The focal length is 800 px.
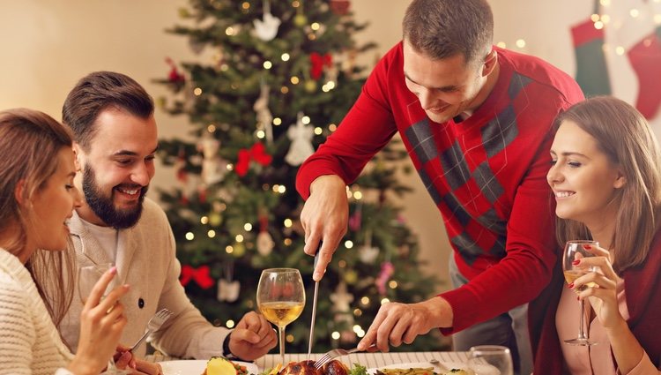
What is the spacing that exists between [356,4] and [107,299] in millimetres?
3857

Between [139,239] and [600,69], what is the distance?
8.88 ft

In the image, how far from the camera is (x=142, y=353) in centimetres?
217

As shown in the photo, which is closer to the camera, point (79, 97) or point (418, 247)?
point (79, 97)

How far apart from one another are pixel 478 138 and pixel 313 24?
6.78ft

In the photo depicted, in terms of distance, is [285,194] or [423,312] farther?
[285,194]

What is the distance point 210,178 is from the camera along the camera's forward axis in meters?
3.96

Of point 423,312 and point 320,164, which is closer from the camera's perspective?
point 423,312

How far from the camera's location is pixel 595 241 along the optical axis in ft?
5.76

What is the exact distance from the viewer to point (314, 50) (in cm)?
400

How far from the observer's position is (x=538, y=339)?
1.97 meters

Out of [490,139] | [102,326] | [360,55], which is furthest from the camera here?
[360,55]

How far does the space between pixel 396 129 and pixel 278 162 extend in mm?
1698

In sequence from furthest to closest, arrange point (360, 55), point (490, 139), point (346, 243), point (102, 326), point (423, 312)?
point (360, 55), point (346, 243), point (490, 139), point (423, 312), point (102, 326)

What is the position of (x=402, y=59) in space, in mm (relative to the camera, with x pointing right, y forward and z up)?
(199, 2211, 355)

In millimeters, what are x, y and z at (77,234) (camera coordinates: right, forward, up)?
(-689, 2166, -127)

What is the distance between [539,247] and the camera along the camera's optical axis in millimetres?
1873

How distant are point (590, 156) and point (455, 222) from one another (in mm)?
641

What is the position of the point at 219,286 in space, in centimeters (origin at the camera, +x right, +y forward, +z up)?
(-56, 398, -49)

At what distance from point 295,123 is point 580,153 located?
2368mm

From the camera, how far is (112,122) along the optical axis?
2168mm

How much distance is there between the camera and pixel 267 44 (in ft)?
12.7

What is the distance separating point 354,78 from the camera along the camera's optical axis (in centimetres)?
405
